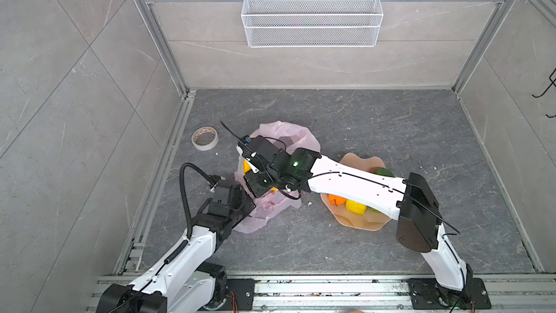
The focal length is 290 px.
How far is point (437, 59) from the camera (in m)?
1.16
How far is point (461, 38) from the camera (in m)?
1.08
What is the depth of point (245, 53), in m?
1.14
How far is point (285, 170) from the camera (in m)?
0.58
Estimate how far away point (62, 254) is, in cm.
66.3
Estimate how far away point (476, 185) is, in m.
0.96
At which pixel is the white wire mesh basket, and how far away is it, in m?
(271, 24), 0.898 m
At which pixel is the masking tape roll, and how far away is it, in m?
(199, 130), 1.073 m
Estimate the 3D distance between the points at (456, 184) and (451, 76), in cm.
48.8
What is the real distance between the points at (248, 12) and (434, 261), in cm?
84.8
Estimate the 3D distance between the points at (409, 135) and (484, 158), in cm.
28.8
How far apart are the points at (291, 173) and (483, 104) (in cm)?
91.1
